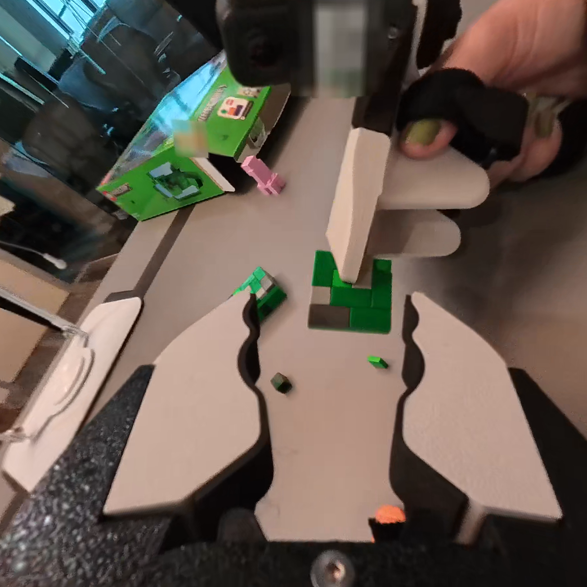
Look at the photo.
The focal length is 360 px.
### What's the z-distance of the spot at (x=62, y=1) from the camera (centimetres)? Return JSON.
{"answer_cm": 515.4}

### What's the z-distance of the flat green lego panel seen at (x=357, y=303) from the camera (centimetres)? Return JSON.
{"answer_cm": 14.0}

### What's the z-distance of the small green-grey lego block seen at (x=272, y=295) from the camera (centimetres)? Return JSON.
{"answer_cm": 27.7}

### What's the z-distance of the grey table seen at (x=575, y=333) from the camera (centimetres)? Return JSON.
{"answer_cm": 13.8}

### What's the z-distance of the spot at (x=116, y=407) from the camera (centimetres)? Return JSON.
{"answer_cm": 8.2}

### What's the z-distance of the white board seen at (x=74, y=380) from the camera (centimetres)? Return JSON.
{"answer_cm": 43.8}

